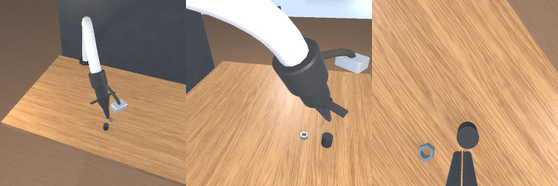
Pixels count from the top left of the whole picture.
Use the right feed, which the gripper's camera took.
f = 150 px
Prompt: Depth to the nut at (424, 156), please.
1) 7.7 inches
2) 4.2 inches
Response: 1

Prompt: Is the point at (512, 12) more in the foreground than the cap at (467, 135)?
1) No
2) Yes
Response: 1

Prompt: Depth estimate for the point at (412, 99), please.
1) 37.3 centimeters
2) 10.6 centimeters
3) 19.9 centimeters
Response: 3

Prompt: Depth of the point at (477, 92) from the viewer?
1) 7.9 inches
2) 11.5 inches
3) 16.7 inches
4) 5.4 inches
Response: 1

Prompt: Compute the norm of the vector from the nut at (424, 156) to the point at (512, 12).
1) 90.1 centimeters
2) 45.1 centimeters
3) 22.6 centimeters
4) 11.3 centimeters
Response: 3

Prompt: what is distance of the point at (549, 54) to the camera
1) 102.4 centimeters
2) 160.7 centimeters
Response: 1

